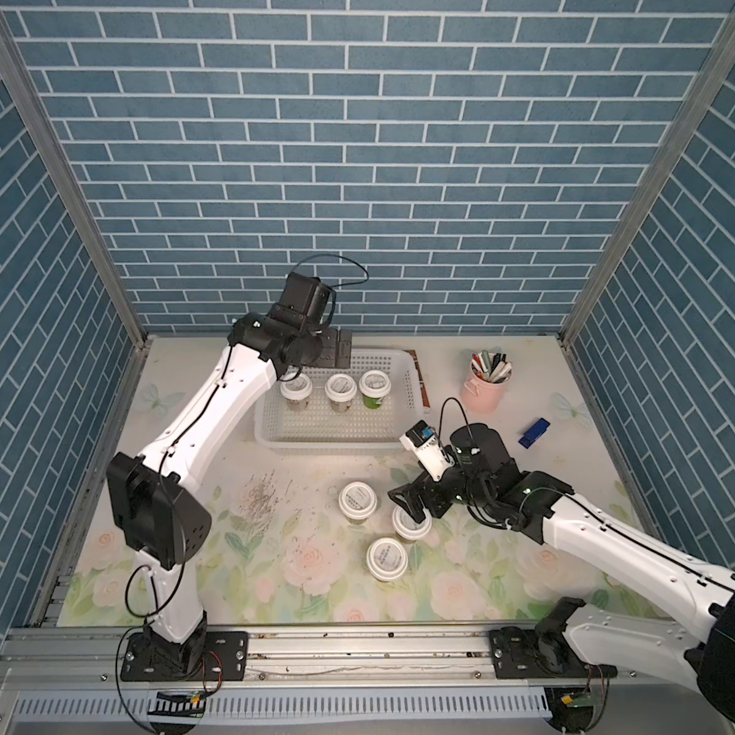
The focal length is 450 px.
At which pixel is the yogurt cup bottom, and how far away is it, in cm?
(387, 558), 79.3 cm
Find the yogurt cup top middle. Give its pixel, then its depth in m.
(356, 501), 0.863 m
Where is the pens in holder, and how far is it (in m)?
(493, 367), 1.039 m
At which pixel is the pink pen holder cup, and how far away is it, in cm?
(482, 393), 101.4 cm
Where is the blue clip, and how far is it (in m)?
(541, 425), 1.035 m
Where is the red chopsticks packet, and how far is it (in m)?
(425, 394), 1.097 m
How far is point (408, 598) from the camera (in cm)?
81.7
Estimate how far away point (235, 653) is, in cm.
74.9
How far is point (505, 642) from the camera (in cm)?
76.0
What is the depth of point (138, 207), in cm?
97.6
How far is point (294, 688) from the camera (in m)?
0.728
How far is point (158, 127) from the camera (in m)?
0.852
